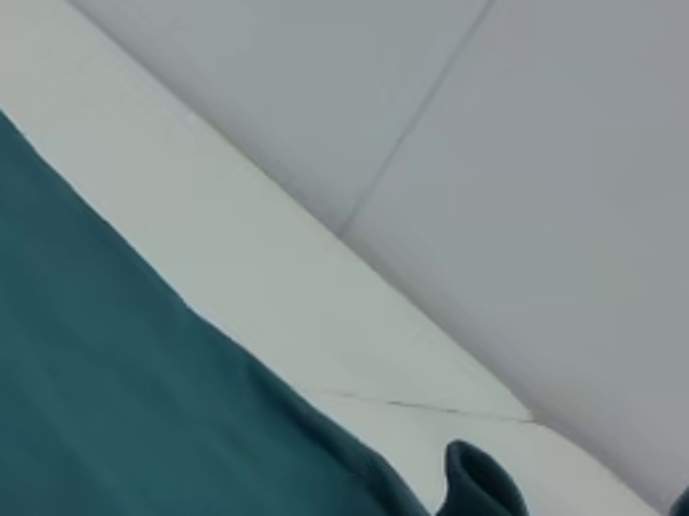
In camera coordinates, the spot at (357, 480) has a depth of 0.629 meters.
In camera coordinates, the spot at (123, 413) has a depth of 0.565 meters.
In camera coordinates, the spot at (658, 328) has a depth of 0.916 meters.
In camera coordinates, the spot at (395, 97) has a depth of 1.012 meters.
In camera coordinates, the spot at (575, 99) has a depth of 0.949 meters.
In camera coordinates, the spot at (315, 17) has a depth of 1.045 meters.
